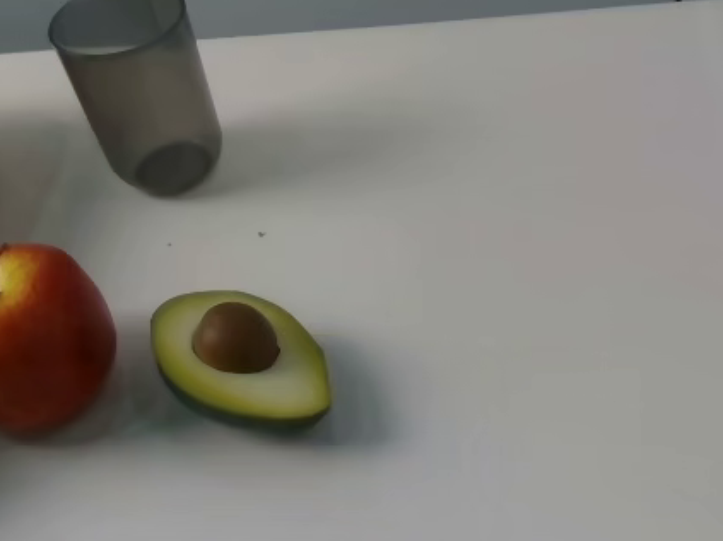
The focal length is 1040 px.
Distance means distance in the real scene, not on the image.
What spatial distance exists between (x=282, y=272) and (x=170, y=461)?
11.8 cm

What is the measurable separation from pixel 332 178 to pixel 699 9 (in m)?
0.260

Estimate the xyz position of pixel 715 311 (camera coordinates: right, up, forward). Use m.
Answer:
(0.164, -0.019, 0.475)

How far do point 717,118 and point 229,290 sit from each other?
281 mm

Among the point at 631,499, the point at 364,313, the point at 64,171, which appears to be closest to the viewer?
the point at 631,499

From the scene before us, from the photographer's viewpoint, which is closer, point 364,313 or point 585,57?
point 364,313

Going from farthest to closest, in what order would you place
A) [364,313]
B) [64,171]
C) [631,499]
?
1. [64,171]
2. [364,313]
3. [631,499]

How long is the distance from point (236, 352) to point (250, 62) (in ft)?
0.901

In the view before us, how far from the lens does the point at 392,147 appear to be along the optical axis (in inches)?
23.08

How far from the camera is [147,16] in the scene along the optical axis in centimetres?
54.7

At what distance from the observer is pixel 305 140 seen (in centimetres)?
59.9

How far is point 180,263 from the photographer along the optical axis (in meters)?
0.543

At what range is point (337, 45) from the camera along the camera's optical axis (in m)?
0.662

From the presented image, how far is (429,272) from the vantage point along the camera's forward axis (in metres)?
0.515

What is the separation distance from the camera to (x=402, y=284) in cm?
51.2

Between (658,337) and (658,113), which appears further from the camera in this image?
(658,113)

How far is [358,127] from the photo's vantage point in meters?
0.602

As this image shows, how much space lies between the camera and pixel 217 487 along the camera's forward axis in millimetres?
443

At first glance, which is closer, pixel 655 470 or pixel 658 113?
pixel 655 470

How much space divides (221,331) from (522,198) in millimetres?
187

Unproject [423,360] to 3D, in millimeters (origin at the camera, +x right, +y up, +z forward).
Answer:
(28, -42, 476)

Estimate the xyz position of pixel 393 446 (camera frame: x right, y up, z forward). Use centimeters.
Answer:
(1.4, -7.6, 44.6)

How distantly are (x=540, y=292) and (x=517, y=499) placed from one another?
115 millimetres
